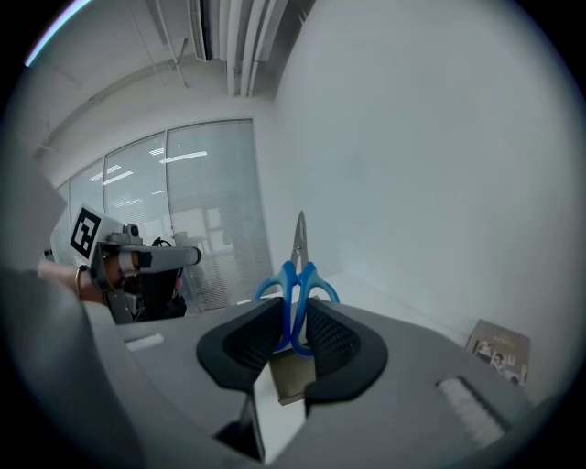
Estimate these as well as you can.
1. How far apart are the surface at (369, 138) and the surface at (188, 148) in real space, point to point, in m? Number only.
1.78
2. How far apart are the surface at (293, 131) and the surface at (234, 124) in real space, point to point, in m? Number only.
0.89
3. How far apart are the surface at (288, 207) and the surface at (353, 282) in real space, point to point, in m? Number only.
1.10
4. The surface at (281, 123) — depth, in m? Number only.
1.20
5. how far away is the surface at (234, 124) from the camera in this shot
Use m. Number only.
1.32
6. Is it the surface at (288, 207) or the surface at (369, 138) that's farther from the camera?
surface at (288, 207)
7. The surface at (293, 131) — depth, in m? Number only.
1.00
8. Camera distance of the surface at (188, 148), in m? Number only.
1.20
